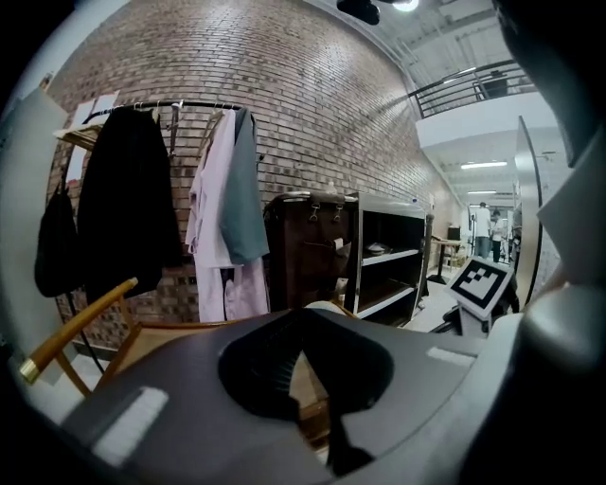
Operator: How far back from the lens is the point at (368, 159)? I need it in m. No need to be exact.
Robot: 1.27
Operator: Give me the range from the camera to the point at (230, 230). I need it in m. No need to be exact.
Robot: 0.34
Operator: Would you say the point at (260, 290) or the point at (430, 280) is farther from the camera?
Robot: point at (430, 280)
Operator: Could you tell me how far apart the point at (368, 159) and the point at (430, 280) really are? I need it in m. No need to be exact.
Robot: 2.41
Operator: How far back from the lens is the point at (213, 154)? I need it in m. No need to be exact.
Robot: 0.34
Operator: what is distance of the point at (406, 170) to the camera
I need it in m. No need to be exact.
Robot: 1.70
